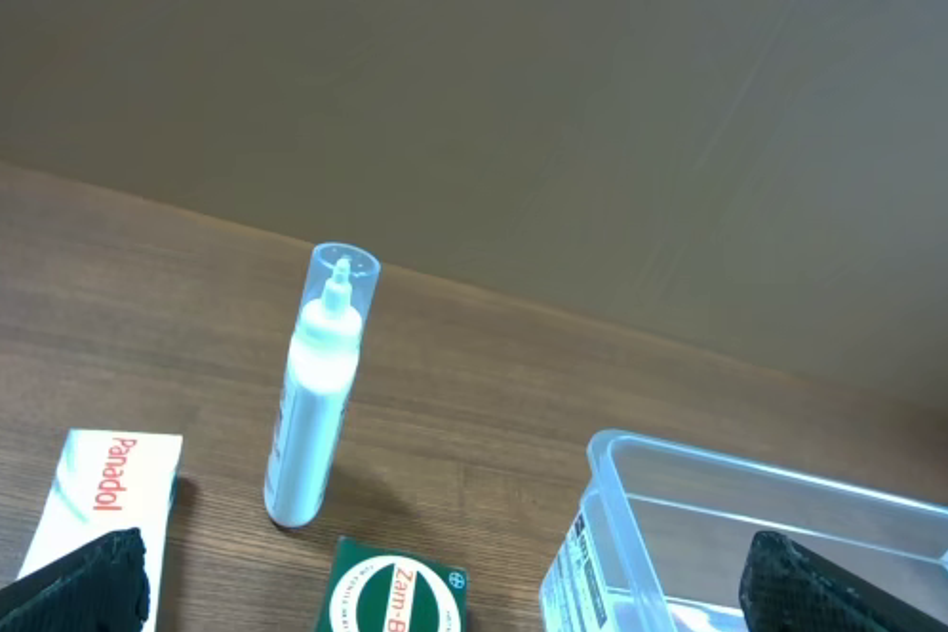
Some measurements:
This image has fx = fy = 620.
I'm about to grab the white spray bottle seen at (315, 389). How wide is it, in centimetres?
2.9cm.

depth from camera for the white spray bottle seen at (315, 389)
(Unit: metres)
0.262m.

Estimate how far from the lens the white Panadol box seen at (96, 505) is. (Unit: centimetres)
24.8cm.

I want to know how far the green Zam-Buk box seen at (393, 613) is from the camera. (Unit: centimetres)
25.3cm.

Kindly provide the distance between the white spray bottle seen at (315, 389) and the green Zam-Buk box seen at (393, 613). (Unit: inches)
3.9in.

